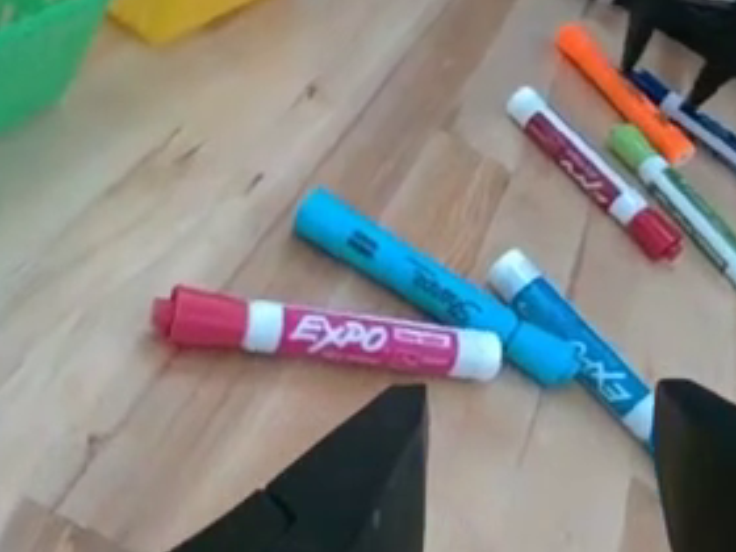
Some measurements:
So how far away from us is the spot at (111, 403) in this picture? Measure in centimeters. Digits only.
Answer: 25.9
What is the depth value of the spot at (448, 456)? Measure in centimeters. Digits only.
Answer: 28.9
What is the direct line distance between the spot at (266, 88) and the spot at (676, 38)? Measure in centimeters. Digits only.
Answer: 38.4
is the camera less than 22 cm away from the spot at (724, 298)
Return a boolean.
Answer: False
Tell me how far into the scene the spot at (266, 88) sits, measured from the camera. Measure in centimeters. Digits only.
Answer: 39.2
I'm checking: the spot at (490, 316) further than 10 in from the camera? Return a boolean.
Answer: True
